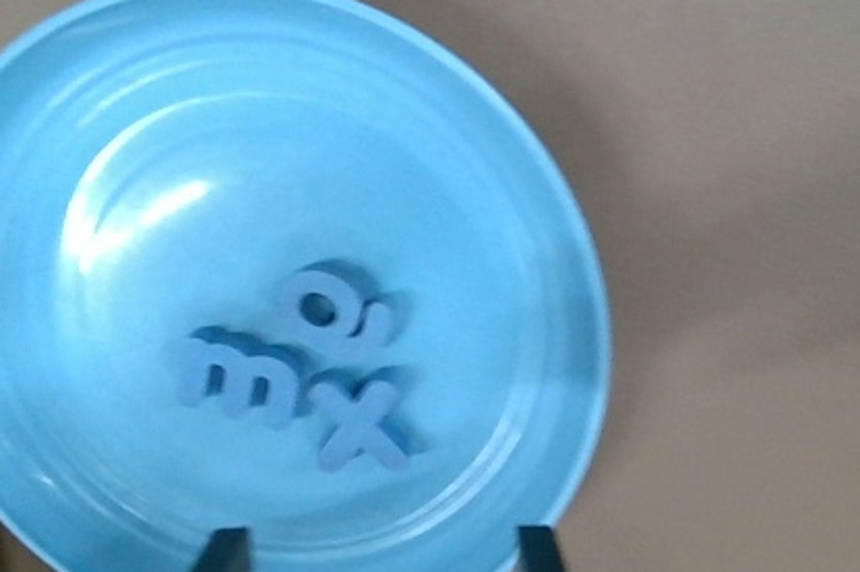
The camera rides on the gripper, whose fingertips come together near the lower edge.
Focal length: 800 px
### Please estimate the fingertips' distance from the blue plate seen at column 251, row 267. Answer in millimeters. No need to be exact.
97 mm

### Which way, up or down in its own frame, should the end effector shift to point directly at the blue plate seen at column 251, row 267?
up

